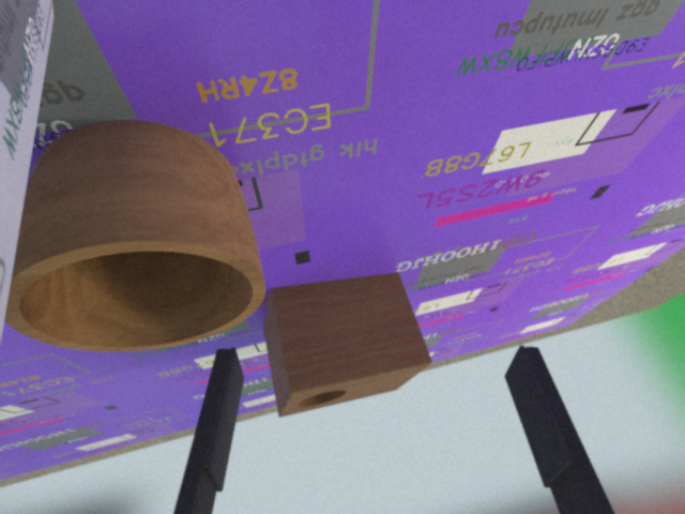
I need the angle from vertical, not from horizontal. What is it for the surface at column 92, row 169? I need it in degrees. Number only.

4

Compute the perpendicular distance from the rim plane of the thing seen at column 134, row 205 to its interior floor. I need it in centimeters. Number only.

3.7

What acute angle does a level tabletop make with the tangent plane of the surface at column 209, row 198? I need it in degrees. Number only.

88

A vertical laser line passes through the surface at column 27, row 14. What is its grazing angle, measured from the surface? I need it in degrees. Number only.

0

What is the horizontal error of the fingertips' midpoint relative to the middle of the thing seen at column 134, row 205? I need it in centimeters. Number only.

5.6

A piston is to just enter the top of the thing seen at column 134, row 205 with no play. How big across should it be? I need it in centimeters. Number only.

5.6

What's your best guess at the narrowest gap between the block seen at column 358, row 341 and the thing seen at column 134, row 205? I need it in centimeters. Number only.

6.0

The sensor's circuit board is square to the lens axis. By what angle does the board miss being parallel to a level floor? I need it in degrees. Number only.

61

